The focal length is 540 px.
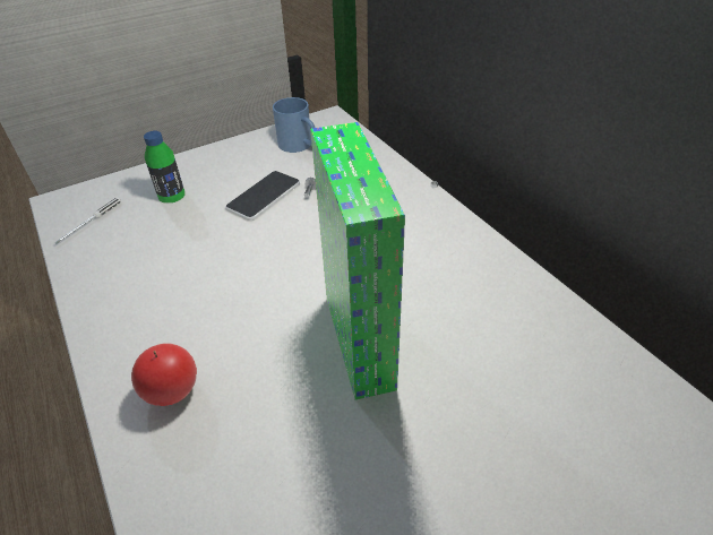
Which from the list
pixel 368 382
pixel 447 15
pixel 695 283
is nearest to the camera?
pixel 368 382

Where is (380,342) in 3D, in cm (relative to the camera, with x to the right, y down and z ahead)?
(2.8, 8.6, 61.6)

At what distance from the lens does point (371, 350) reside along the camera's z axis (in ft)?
2.042

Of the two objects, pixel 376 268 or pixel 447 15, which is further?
pixel 447 15

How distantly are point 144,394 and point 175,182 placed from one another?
466mm

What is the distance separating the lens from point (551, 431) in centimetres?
64.6

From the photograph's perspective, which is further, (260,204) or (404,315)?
(260,204)

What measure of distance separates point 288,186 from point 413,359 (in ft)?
1.492

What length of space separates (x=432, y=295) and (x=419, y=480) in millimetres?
290

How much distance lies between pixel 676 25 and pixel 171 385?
2.407ft

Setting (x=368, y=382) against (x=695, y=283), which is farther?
(x=695, y=283)

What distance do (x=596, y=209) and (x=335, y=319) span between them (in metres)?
0.444

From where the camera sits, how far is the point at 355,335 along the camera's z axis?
597 mm

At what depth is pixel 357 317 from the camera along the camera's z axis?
1.894 feet

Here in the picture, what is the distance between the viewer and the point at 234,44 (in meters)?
1.363

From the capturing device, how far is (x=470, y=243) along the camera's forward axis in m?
0.899

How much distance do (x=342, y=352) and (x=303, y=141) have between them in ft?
1.788

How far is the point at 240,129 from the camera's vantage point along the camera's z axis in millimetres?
1511

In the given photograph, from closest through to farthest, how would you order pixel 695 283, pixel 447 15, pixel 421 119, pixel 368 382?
pixel 368 382
pixel 695 283
pixel 447 15
pixel 421 119

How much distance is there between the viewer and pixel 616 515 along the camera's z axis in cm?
57.3

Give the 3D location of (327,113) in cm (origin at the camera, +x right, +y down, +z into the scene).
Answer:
(-6.7, -35.6, 124.5)

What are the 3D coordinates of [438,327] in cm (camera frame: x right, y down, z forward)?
(11.8, 8.6, 76.9)

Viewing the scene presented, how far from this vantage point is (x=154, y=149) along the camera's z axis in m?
0.938
